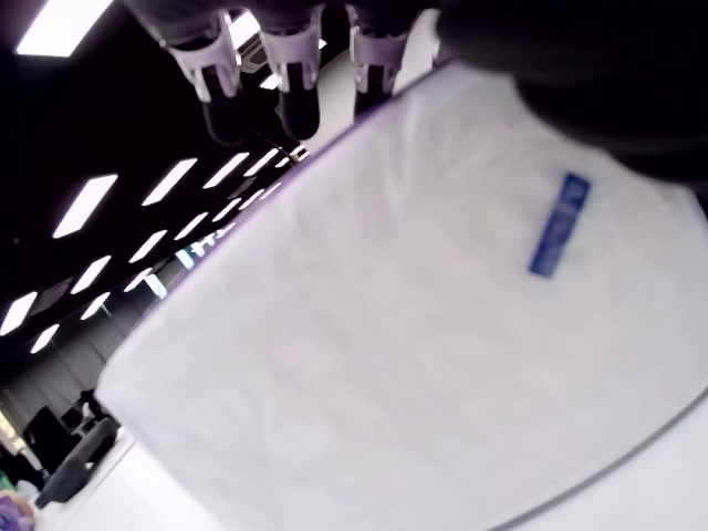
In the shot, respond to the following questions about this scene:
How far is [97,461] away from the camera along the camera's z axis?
1.662 ft

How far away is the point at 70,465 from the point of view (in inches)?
17.01

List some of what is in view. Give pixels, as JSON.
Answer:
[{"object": "small blue label", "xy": [560, 226]}]

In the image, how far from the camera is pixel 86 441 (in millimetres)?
508
